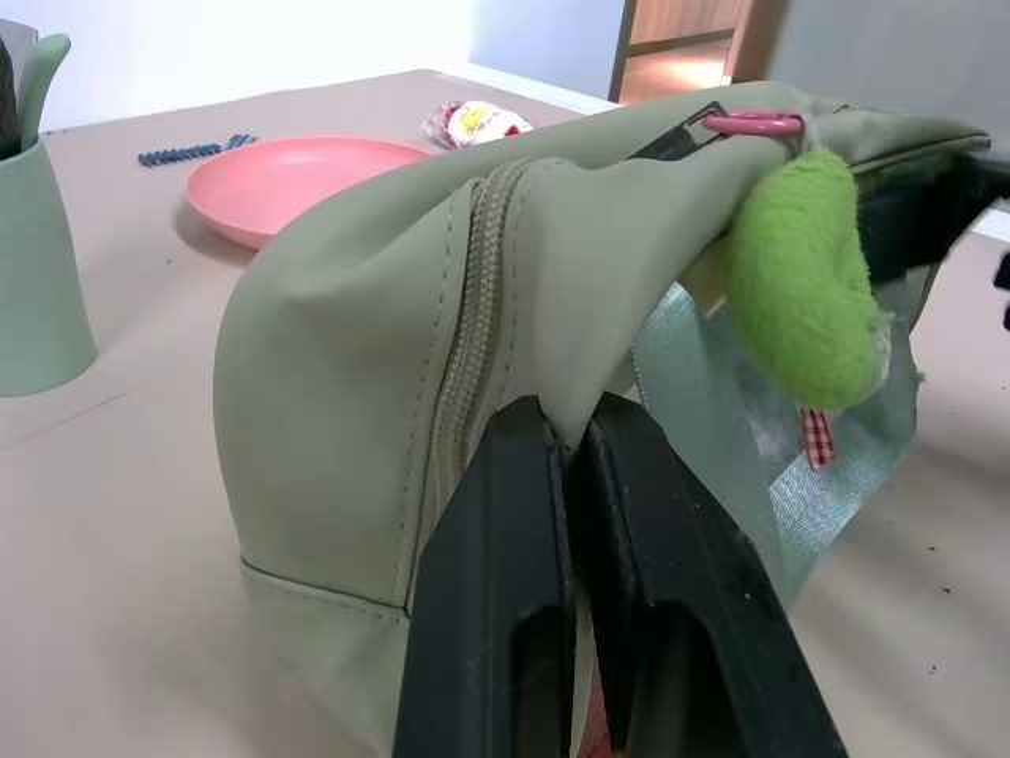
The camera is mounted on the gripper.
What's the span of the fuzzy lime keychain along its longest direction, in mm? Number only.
41

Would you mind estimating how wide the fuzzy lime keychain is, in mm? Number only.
24

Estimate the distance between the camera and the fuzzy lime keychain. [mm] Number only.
97

